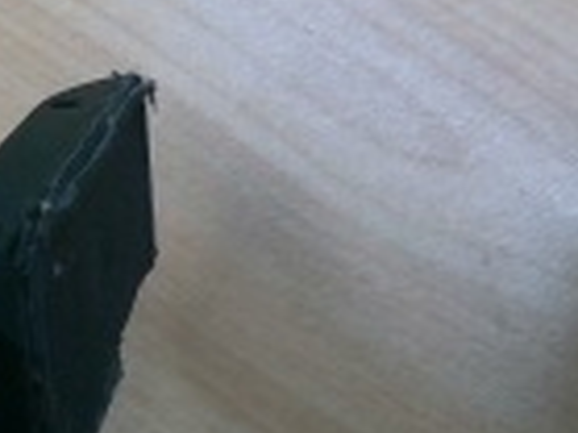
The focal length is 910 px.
Quick one: the surface at (85,160) or the surface at (180,422), which is farther out from the camera? Reply in plain English.
Answer: My answer is the surface at (180,422).
Where along the depth axis is the surface at (546,35), counting from the camera? Reply in plain English.
Answer: Close to 125 mm.
From where this photo was taken, how far away is the surface at (388,306)? Reply in plain English.
Answer: The depth is 113 mm.
Find the distance between the surface at (247,139) and the camera. Reply in plain English.
Answer: It's roughly 121 mm from the lens.
At what distance from the camera does the surface at (330,414) appear? Reply in plain English.
Answer: The camera is 110 mm from the surface at (330,414).
How far is it from the surface at (247,139) over to the surface at (546,35)? Reply in plain English.
Answer: About 45 mm.
Depth of the surface at (501,418) from the viewer? Reply in plain English.
Answer: About 108 mm.
